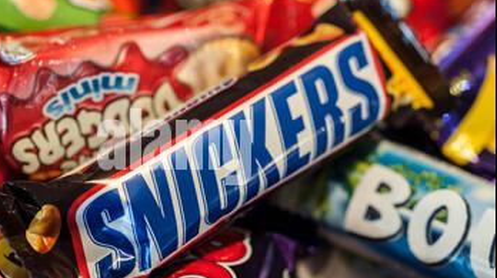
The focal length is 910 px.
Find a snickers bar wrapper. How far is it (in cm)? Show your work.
Pixel: (196, 166)
Edges: (33, 277), (397, 33)
Apparent size = √((397 - 33)² + (277 - 33)²) = 438 px
Real size ≈ 10.7 cm
Distance = focal length · real size / apparent size = 910 · 10.7 / 438 = 22.2 cm
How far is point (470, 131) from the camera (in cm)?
25.7
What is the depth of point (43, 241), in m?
0.21
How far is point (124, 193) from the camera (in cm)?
21.4
